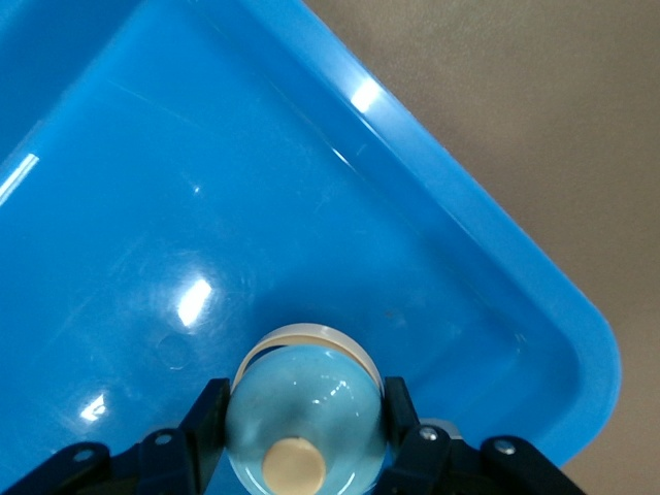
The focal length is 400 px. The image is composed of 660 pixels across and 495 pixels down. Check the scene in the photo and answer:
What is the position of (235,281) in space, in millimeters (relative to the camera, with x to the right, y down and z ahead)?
(-42, 14, 174)

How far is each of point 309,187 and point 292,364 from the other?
0.073m

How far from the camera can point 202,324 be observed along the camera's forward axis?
0.177 m

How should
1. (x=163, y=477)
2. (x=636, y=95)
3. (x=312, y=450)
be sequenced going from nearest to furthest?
(x=163, y=477), (x=312, y=450), (x=636, y=95)

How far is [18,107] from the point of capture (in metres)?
0.157

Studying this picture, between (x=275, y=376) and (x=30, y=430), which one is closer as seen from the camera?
(x=275, y=376)

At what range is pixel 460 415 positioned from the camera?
6.90 inches

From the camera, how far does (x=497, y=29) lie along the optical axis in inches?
6.33

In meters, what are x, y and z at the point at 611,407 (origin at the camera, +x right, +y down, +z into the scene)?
(0.102, 0.058, 0.144)

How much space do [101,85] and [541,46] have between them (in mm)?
183

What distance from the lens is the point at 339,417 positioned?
0.129 metres

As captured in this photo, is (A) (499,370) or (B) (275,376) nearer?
(B) (275,376)

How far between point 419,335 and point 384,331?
0.015 meters

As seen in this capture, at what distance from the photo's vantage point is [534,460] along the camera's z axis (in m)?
0.098

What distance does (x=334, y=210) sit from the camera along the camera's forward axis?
0.169 meters

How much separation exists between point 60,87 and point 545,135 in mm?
201

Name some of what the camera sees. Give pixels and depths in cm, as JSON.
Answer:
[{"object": "tray floor", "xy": [206, 206], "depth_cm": 17.1}, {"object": "blue bell", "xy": [305, 410], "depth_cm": 12.8}]

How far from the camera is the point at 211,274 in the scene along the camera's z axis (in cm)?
17.4
